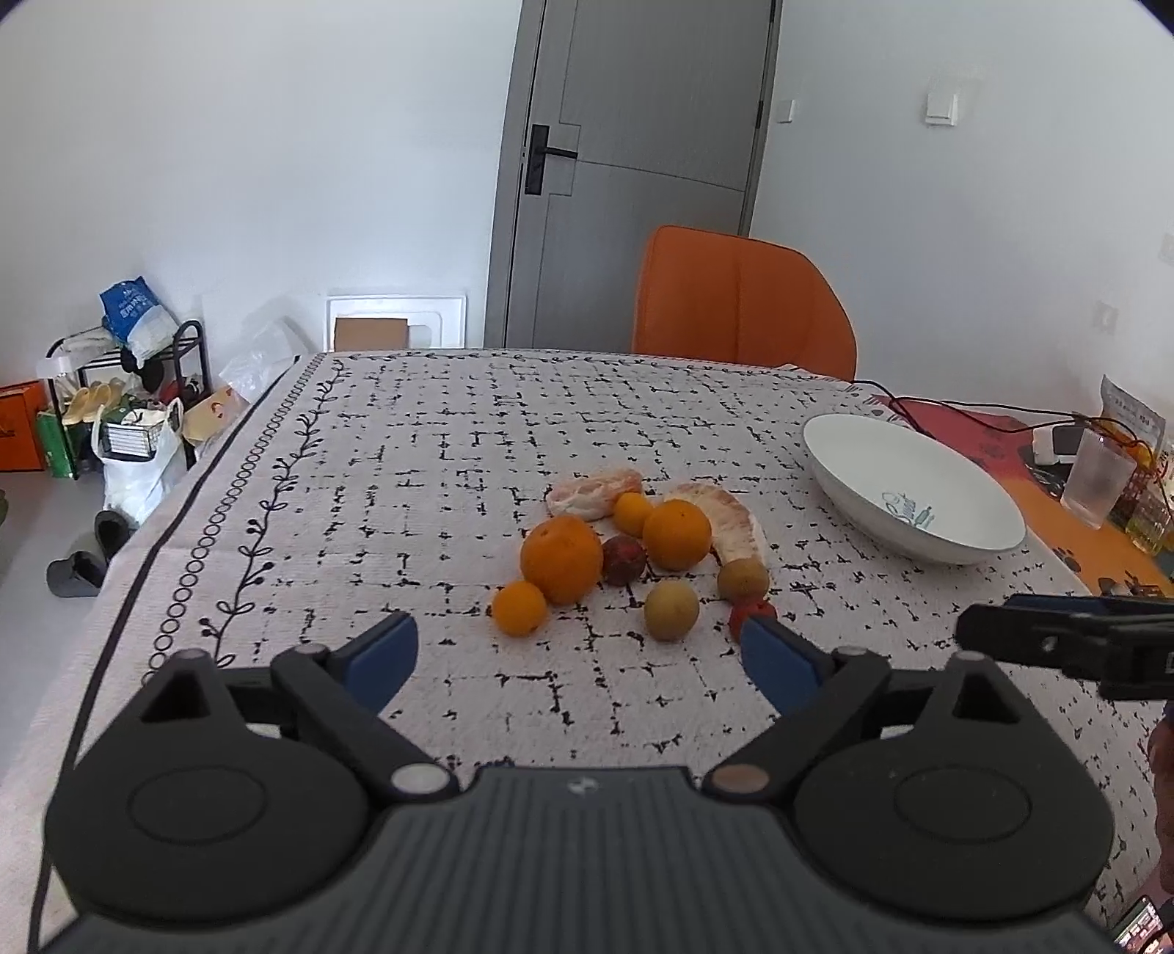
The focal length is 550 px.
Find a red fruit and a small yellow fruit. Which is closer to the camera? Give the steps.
Red fruit: pixel (625, 558), depth ~ 27.4 cm
Small yellow fruit: pixel (519, 604), depth ~ 23.8 cm
Comparison: 23.8 < 27.4
Closer to the camera: small yellow fruit
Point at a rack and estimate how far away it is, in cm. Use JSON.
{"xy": [189, 339], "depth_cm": 142.3}
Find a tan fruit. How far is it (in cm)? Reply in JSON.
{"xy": [743, 581], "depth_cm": 27.1}
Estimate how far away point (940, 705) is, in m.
0.068
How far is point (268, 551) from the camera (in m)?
0.260
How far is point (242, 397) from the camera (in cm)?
145.7
